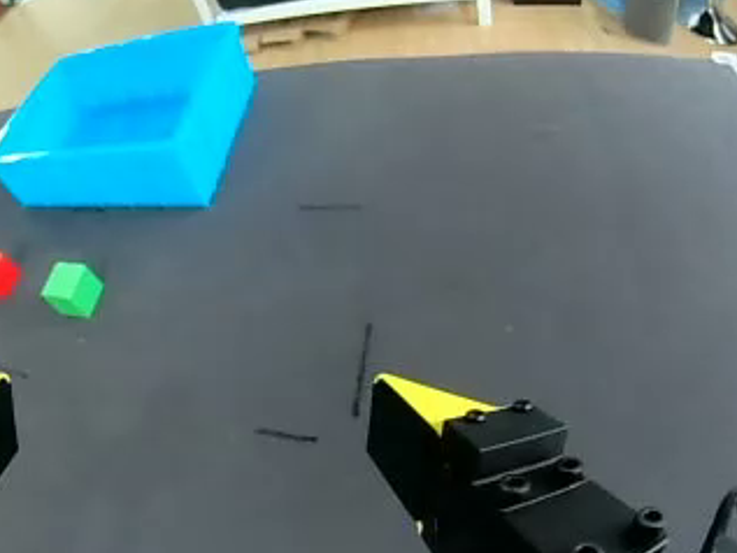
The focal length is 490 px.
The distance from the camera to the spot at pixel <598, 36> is 153.1 centimetres.
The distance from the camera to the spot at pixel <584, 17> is 160.8 centimetres.
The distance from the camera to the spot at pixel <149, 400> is 28.3 centimetres.
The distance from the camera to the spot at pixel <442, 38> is 163.2 centimetres.
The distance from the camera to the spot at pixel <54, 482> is 25.2 centimetres.
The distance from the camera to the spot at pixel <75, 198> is 37.5 centimetres.
